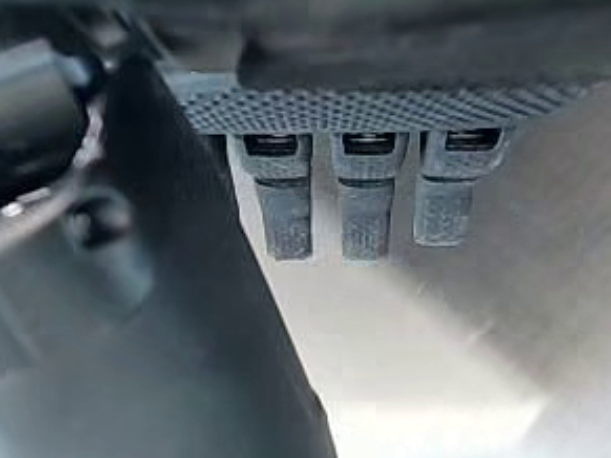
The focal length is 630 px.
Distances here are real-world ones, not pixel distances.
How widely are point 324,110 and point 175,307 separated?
0.036 m

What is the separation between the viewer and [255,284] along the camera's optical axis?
7.0cm

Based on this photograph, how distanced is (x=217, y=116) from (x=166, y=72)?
0.73 inches

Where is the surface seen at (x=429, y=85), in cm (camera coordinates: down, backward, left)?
(-1.5, -6.9, -1.3)

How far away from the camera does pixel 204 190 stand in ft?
0.216

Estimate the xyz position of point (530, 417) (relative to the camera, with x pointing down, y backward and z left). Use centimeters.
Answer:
(20.4, -66.2, -24.4)

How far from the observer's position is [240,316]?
0.067 meters

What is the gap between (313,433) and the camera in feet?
0.253

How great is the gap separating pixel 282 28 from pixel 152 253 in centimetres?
2.3

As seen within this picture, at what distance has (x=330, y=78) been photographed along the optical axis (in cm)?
6.7

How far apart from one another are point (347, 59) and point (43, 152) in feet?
0.093

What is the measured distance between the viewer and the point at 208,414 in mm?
63

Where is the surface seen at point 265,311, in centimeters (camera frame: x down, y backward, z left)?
(1.0, -7.1, 0.5)

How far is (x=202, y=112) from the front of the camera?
0.080m

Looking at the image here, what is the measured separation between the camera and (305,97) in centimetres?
7.8

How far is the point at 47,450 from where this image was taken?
5.9cm
